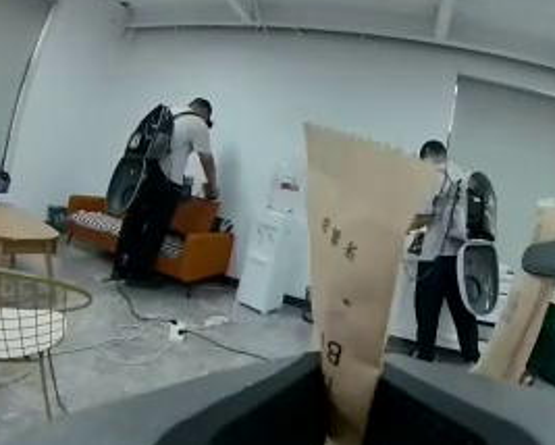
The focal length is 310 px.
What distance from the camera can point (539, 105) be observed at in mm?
2325

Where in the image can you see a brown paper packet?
[358,277]

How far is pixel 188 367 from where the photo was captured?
171.6 centimetres

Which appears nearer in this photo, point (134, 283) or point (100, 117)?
point (134, 283)

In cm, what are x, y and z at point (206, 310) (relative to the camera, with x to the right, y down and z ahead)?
(-57.4, 70.5, 251.7)

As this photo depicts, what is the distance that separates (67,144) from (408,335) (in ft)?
14.461

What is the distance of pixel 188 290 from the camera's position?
2.850 m

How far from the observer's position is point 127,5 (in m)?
3.609

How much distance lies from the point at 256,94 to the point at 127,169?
154.8 cm

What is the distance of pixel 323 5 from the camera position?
9.082ft

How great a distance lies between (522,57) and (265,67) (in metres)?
2.627

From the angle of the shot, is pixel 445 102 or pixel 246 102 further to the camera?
pixel 246 102

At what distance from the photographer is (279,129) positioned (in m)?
3.144

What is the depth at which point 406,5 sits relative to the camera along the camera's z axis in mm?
2348

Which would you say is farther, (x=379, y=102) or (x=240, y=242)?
(x=240, y=242)

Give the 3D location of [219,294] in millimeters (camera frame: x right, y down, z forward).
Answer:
(-550, 669, 2955)

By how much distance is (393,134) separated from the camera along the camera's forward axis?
2.764 m

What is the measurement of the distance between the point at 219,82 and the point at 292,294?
2.444 meters
